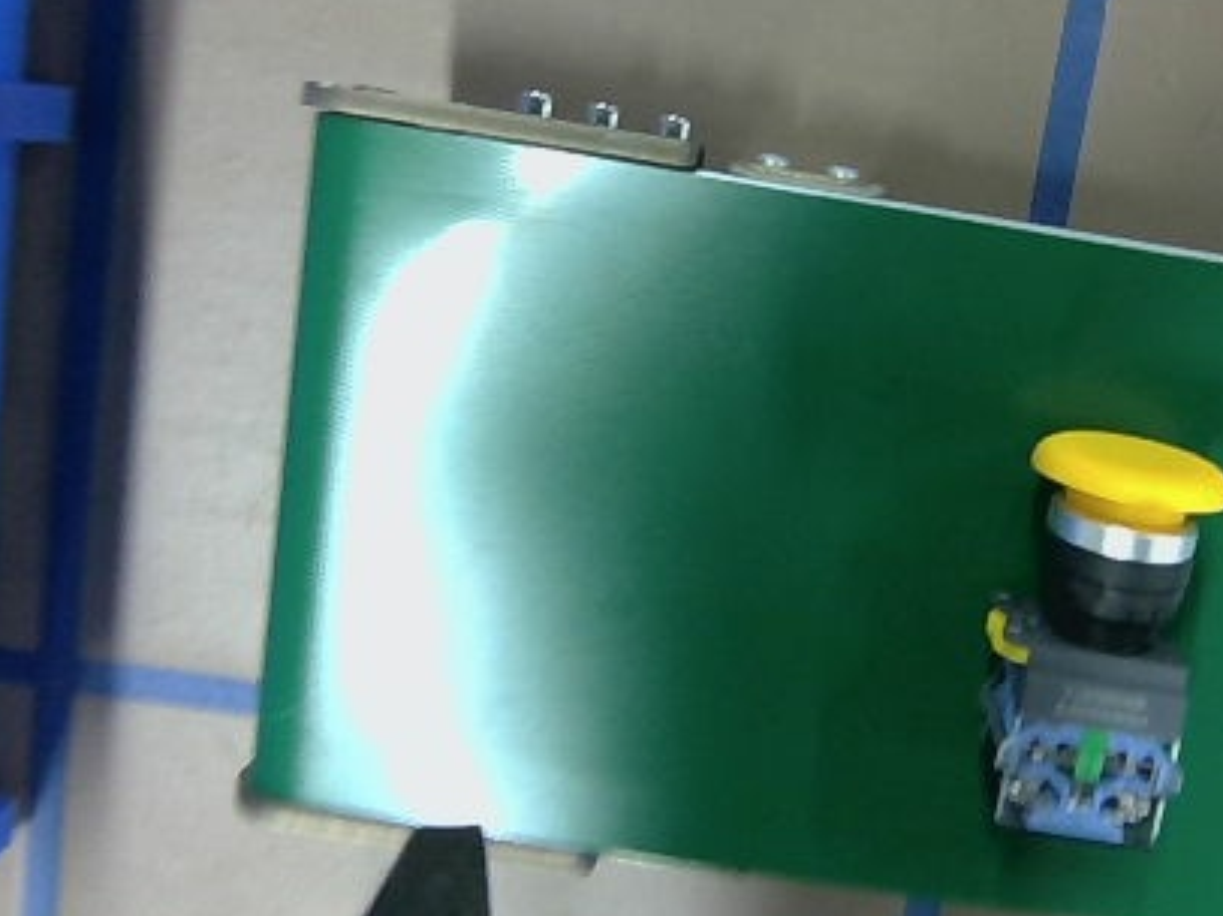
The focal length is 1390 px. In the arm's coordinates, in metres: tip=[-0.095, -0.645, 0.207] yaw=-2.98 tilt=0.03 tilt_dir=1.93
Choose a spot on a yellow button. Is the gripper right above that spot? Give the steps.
Yellow button: pixel (1122, 480)
Where the gripper would land: (873, 535)
Error right in the picture ≈ 0.050 m
Error up in the picture ≈ 0.014 m
Picture right, in the arm's axes = (cos(yaw), sin(yaw)) = (cos(-2.98), sin(-2.98)) = (-0.987, -0.161)
Picture up, in the arm's axes = (-sin(yaw), cos(yaw)) = (0.161, -0.987)
Move = error right · picture right + error up · picture up = 0.050 · (-0.987, -0.161) + 0.014 · (0.161, -0.987) = (-0.047, -0.022) m
New position = tip + move = (-0.095, -0.645) + (-0.047, -0.022) = (-0.142, -0.667) m
Distance to move = √((-0.047)² + (-0.022)²) = 0.052 m
Lined up (within 0.02 m)? 0.052 ≥ 0.02, so no
